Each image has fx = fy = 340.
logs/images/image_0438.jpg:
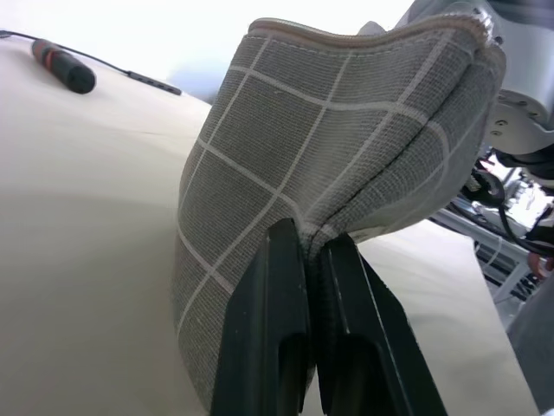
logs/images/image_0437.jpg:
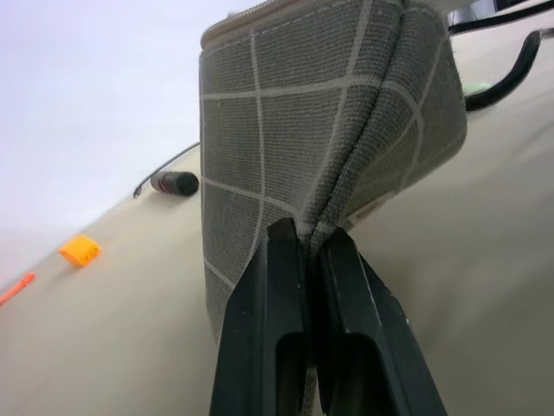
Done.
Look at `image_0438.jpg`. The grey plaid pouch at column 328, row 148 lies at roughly 3.9 inches from the camera.
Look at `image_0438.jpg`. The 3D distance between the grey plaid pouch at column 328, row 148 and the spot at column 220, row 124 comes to 2.6 inches.
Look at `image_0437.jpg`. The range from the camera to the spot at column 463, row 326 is 4.8 inches.
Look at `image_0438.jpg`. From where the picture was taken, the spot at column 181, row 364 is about 4.1 inches away.
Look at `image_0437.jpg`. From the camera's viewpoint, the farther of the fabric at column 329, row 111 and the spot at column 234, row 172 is the spot at column 234, row 172.
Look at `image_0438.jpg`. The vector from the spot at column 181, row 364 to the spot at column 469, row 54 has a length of 4.7 inches.
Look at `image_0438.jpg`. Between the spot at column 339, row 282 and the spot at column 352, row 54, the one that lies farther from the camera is the spot at column 352, row 54.
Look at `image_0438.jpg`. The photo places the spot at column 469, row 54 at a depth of 3.4 inches.
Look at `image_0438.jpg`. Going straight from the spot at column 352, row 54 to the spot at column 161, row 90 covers 20.5 inches.
